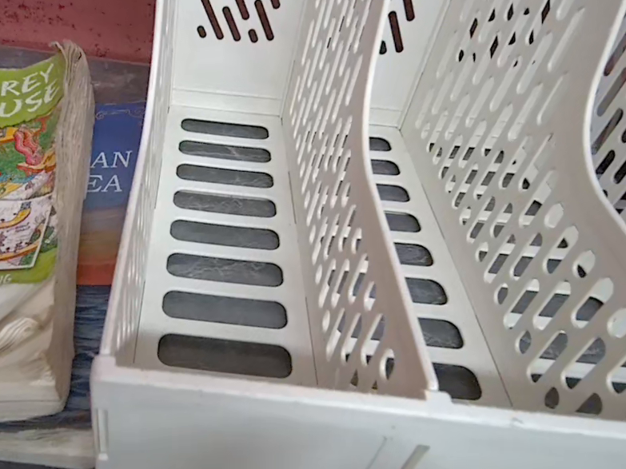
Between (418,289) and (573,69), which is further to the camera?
(418,289)

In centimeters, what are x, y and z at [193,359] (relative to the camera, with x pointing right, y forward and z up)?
(-5.2, 22.6, -5.0)

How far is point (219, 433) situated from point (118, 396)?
0.093 ft

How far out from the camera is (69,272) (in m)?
0.192

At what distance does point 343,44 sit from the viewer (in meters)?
0.249

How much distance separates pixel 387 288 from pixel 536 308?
9.2 centimetres

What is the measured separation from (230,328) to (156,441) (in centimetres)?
10.3

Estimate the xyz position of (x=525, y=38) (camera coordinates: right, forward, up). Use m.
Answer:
(0.089, 0.272, 0.082)

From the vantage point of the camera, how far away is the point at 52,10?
396 millimetres

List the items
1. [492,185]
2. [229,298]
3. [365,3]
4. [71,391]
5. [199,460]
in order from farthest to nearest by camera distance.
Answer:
[492,185], [229,298], [365,3], [71,391], [199,460]

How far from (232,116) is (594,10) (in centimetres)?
20.0

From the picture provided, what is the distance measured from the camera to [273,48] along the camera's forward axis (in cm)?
34.0

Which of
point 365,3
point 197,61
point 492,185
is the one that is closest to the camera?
point 365,3

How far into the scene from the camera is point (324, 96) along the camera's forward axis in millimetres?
275

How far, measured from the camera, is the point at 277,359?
0.238 metres

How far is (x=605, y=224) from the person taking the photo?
21.4 centimetres

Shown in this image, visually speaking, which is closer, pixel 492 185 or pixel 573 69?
pixel 573 69

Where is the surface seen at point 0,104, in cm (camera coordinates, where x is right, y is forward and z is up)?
(-16.5, 25.3, 6.5)

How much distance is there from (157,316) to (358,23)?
145 millimetres

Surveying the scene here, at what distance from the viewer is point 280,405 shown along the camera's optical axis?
13.0cm

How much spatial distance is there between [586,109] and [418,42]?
146 mm

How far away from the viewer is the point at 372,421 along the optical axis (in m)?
0.138

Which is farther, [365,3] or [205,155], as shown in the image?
[205,155]
